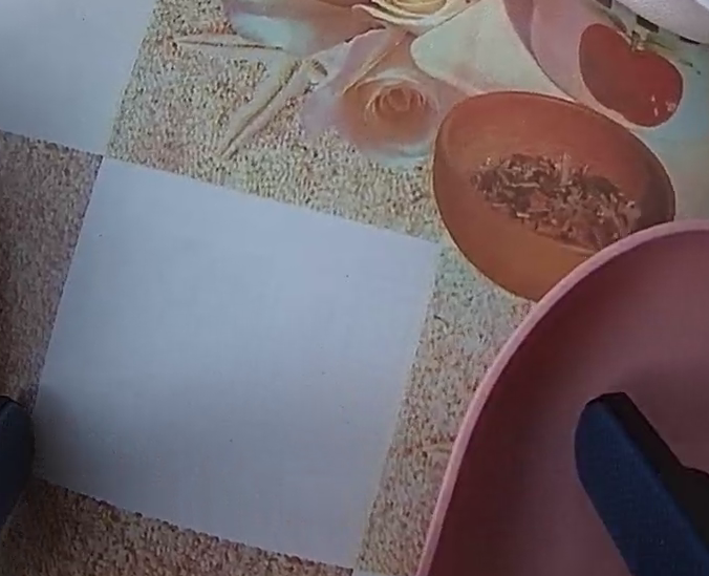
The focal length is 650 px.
(1) Looking at this photo, what's the depth of the spot at pixel (221,493)?
Solution: about 0.138m
(2) At what distance from the camera does the spot at pixel (312,87) appear?
Solution: about 0.148m
(3) Tell me if the spot at pixel (1,340) is nearer to the camera than 0.2m.
Solution: yes
(4) depth of the spot at pixel (138,36)
Solution: about 0.144m
(5) Determine whether the spot at pixel (235,94) is positioned at a distance of less than 0.08m from the camera.
Solution: no
(6) How long would a straight line from the spot at pixel (235,94) to the spot at pixel (1,340) be?
Solution: about 0.081m
(7) At what distance from the camera does the spot at pixel (12,4) appear?
Solution: about 0.141m
(8) depth from camera for the spot at pixel (358,218)
Solution: about 0.146m
